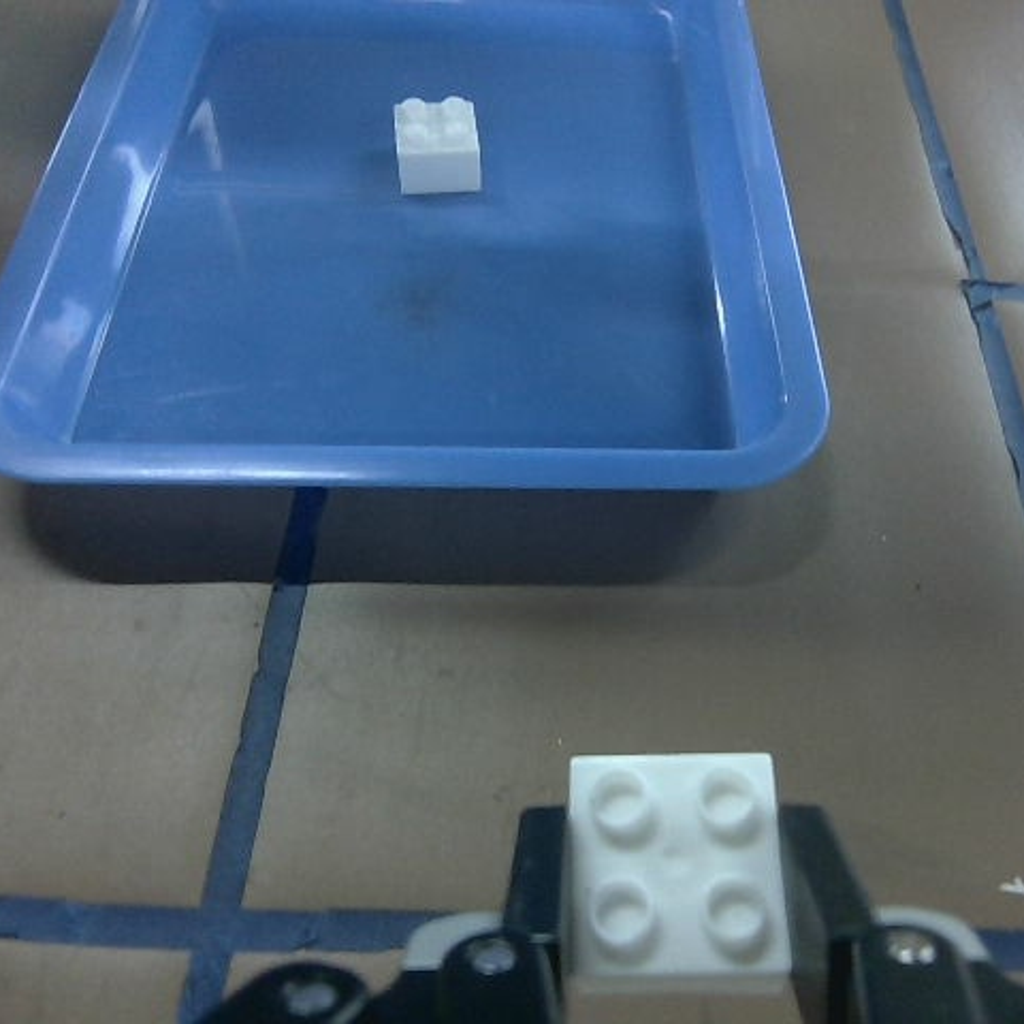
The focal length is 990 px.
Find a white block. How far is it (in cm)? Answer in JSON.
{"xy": [436, 133], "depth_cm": 39.0}
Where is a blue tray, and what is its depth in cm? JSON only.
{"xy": [227, 304], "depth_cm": 35.8}
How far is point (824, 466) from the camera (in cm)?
33.4
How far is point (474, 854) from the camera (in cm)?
25.5
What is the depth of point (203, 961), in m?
0.237
